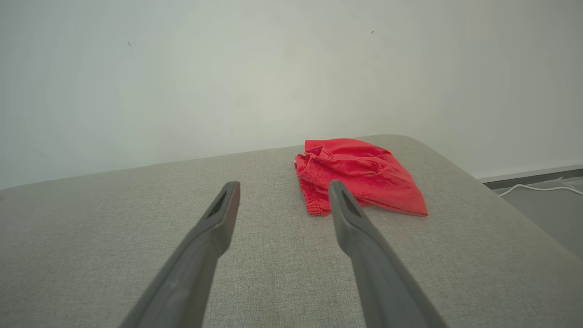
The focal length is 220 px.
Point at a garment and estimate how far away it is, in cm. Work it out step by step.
Position in the image: (349, 161)
Edge pixels: (297, 176), (411, 177)
Span in pixels = sqrt((411 - 297)^2 + (177 - 176)^2) = 114 px
Real span ≈ 15.0 cm
Depth = focal length * real span / span in pixels = 220 * 15.0 / 114 = 28.9 cm
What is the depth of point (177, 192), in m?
0.345
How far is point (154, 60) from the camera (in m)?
0.508
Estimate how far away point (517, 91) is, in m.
0.611
